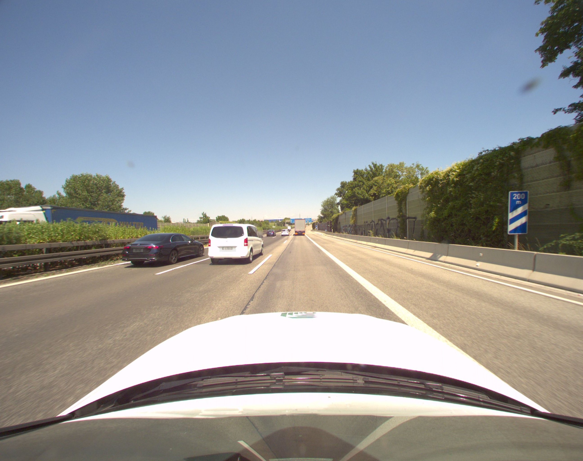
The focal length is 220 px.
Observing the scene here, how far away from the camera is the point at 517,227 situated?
773 centimetres

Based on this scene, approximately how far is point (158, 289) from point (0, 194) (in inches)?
1909

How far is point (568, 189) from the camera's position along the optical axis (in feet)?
22.9

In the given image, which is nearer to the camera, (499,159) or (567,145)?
(567,145)

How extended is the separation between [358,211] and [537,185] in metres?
24.0

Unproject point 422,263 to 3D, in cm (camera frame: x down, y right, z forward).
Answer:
(144, 542, 934)

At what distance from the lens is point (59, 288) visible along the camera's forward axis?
6.07 m

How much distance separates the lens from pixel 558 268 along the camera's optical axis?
220 inches

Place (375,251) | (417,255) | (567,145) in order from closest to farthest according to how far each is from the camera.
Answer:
(567,145) → (417,255) → (375,251)

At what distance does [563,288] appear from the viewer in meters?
5.29

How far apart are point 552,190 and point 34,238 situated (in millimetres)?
18971

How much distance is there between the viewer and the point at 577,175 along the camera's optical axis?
6.63 metres

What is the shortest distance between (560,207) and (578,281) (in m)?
3.51

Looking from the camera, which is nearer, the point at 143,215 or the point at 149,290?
the point at 149,290

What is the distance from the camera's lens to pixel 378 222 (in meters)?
23.8

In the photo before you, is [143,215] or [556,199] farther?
[143,215]

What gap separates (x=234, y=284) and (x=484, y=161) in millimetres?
11365

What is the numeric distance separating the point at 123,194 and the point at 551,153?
58.7m

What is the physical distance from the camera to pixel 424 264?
907 cm

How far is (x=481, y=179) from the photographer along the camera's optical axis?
32.0ft

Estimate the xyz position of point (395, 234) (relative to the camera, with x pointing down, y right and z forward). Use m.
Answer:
(0.41, 8.14, 17.78)

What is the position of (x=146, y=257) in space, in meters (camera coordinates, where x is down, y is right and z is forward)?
(1.08, -5.86, 8.57)

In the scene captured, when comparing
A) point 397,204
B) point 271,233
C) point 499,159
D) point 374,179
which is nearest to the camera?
point 499,159
